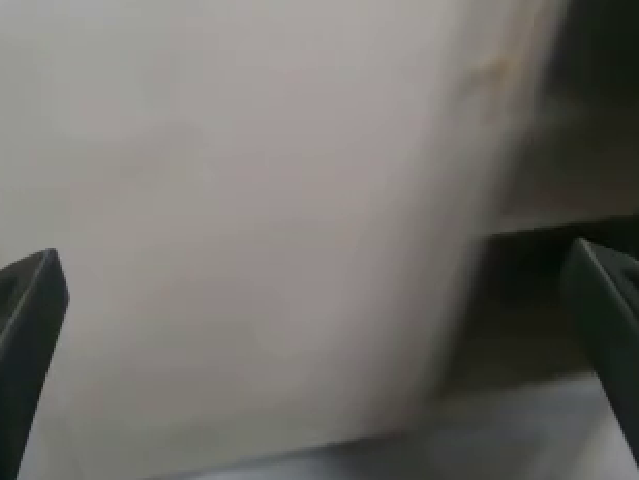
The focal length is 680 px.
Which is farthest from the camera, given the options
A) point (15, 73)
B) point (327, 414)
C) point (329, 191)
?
point (327, 414)

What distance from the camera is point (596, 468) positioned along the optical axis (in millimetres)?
891

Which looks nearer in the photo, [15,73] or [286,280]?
[15,73]

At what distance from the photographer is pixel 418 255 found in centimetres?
57.5

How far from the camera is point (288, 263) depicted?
52.7 centimetres

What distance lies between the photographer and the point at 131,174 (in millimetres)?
422

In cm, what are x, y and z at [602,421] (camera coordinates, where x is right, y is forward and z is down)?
(38.8, 94.6, 25.1)

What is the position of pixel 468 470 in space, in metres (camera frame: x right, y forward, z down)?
(0.190, 0.864, 0.296)

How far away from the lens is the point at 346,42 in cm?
41.0

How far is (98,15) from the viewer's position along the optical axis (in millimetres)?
351

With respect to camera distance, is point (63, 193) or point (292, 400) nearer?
point (63, 193)

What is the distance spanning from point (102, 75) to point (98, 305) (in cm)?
18.6

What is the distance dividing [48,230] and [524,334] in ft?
1.660

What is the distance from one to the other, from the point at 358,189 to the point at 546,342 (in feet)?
1.236

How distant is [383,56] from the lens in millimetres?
426

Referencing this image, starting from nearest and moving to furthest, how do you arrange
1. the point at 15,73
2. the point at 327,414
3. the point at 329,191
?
the point at 15,73 → the point at 329,191 → the point at 327,414

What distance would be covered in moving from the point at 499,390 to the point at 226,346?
378 millimetres

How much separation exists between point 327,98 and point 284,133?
0.115 feet

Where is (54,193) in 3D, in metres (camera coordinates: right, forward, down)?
(-0.165, 0.412, -0.029)

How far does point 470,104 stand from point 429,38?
6.7 cm

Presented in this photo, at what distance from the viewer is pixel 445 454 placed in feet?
2.880

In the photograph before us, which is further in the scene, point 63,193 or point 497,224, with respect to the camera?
point 497,224

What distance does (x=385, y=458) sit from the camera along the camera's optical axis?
2.836 ft
